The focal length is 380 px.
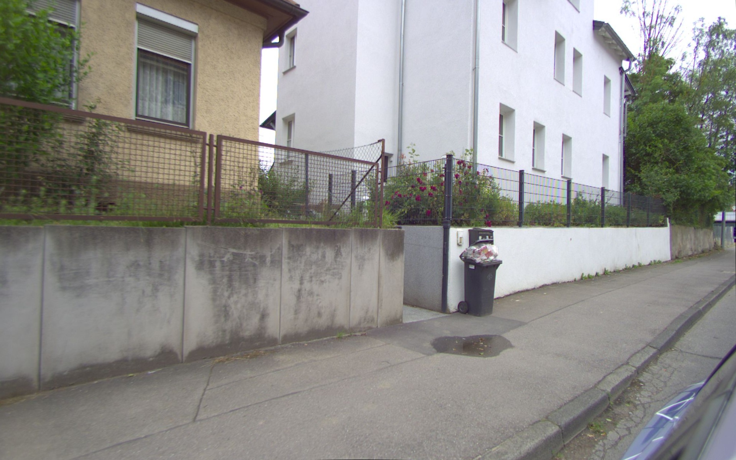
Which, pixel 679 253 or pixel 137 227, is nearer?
pixel 137 227

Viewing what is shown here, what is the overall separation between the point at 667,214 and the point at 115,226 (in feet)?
63.5

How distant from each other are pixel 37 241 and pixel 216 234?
1315 millimetres

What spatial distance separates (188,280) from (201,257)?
23cm

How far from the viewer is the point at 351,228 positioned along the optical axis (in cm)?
486

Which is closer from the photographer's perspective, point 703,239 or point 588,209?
point 588,209

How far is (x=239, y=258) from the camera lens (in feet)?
12.6

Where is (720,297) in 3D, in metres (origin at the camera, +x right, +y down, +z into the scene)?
(7.19, 1.39, 7.65)

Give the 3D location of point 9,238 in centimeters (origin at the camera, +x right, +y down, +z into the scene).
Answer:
(-252, 9, 271)

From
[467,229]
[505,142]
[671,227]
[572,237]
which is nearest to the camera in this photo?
[467,229]

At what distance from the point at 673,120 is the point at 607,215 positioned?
10.5 metres

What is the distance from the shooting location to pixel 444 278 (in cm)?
625

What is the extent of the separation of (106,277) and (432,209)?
574 centimetres

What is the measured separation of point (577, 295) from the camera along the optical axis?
7349mm

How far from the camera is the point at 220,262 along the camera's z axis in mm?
3709

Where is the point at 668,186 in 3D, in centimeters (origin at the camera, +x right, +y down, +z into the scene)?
(1326, -165, 1652)

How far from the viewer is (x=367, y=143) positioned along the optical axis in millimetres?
9751

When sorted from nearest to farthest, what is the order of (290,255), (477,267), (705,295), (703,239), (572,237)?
(290,255) → (477,267) → (705,295) → (572,237) → (703,239)

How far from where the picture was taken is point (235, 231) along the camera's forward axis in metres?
3.79

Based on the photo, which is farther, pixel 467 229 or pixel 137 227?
pixel 467 229

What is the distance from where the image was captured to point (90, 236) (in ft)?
9.86

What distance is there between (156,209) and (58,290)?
94 centimetres

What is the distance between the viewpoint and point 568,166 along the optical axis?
12.7 meters
